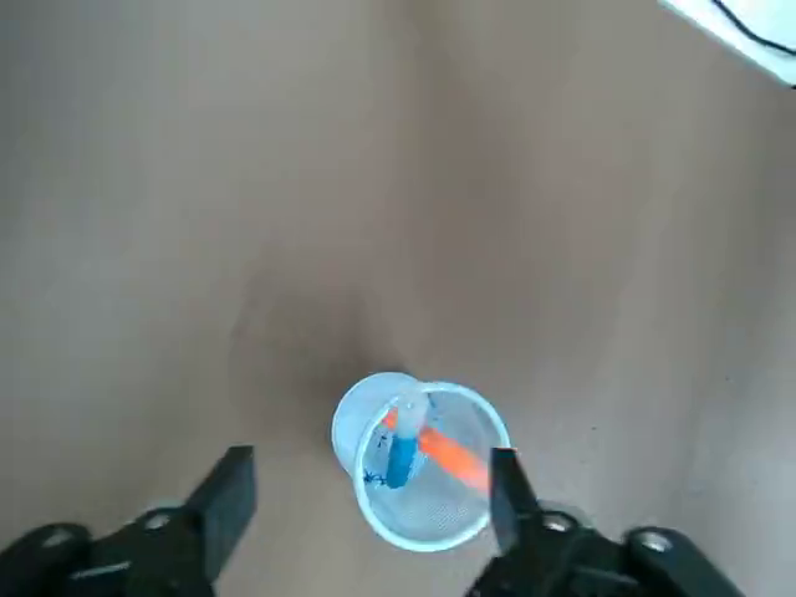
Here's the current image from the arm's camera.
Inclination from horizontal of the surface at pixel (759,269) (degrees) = 0
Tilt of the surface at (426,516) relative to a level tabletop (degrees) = 76
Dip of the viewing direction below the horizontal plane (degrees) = 73
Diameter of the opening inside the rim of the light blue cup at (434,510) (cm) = 8.3
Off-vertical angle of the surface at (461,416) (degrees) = 27
